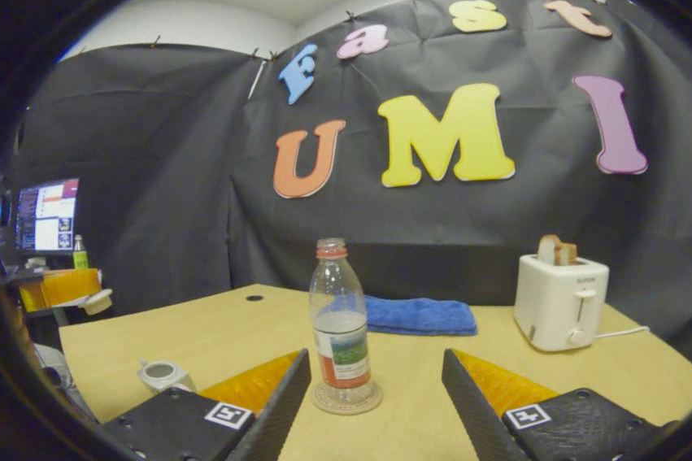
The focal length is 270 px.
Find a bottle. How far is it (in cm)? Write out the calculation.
Pixel: (335, 291)
Endpoints: (312, 324), (366, 318)
Size in the image = √((366 - 312)² + (324 - 318)²) = 54 px
Actual size ≈ 5.4 cm
Distance = focal length × actual size / size in the image = 270 × 5.4 / 54 = 27.0 cm
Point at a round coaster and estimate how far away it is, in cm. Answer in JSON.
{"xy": [328, 405], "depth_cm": 26.3}
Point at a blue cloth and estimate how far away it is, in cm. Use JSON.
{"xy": [419, 315], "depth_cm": 54.0}
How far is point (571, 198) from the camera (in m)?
0.490
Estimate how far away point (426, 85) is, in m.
0.617
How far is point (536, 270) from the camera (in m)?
0.421
